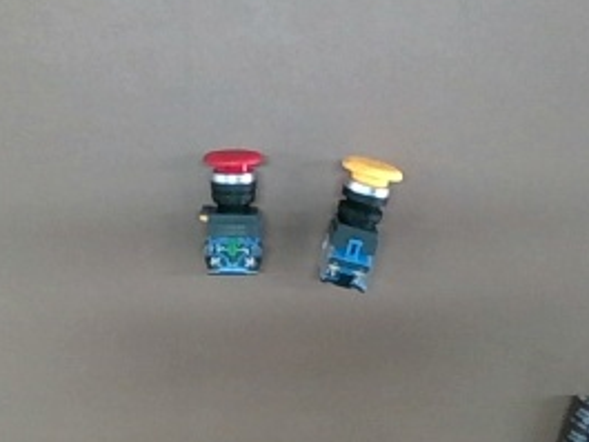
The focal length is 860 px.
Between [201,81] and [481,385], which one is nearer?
[201,81]

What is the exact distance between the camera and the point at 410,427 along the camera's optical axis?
600 mm

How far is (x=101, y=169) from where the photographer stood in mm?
568

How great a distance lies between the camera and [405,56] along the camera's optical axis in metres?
0.561

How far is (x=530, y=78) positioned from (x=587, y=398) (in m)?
0.218

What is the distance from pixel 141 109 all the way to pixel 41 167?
0.257ft

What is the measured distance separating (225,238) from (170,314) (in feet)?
0.246

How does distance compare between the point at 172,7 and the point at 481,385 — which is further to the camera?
the point at 481,385

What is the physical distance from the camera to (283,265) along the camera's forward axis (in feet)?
1.906

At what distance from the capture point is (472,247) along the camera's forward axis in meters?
0.582

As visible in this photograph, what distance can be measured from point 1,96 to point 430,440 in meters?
0.372

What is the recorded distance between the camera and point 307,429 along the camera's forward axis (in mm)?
599

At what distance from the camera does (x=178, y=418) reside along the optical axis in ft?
1.953

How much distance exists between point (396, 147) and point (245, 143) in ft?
0.326

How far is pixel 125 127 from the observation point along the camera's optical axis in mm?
564

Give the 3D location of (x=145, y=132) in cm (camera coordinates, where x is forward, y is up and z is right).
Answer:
(56.5, 5.9, -9.9)

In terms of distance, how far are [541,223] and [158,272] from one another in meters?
0.256

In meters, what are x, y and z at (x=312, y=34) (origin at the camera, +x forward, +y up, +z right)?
(0.558, 0.122, 0.011)

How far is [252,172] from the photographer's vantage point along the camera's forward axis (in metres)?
0.548

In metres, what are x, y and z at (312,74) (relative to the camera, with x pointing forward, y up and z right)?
(0.562, 0.096, 0.011)
